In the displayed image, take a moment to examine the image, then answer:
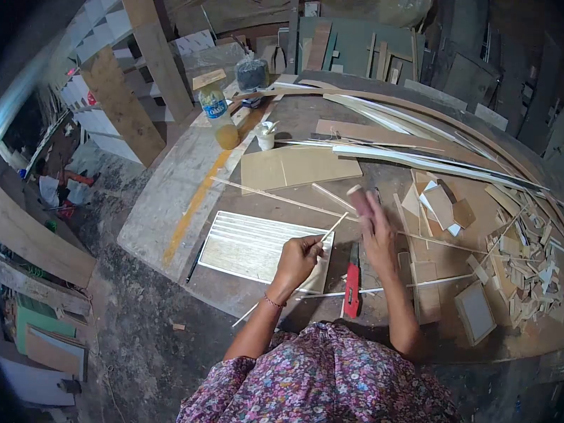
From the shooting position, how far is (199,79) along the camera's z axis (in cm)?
60.2

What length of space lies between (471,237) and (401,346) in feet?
1.55

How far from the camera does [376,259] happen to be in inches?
12.55

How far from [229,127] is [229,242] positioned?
50.4 cm

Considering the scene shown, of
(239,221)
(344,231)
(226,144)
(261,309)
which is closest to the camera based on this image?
(261,309)

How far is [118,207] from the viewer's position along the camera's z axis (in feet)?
6.78

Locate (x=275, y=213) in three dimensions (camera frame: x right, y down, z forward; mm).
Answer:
(-19, 6, 606)

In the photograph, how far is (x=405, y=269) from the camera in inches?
18.21

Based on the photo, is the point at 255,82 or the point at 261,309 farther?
the point at 255,82

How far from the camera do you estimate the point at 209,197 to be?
73.8 cm

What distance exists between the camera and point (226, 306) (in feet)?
1.64

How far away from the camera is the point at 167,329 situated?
133.3cm

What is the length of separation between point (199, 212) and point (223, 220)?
0.519 feet

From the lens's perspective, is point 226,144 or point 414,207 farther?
point 226,144

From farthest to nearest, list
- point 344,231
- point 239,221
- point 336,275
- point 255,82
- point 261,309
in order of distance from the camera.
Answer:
point 255,82 > point 239,221 > point 344,231 > point 336,275 > point 261,309

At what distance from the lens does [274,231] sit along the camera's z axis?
581 mm

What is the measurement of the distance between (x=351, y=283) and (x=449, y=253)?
0.31m

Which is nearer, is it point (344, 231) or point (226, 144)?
point (344, 231)

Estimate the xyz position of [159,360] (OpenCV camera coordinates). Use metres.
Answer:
(-0.982, 1.131, 1.177)

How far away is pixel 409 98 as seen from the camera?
3.049 feet

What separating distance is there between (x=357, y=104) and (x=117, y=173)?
10.096ft

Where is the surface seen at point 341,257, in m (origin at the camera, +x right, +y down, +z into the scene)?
(0.148, 0.114, 0.520)

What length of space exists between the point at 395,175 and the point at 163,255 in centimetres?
82.7
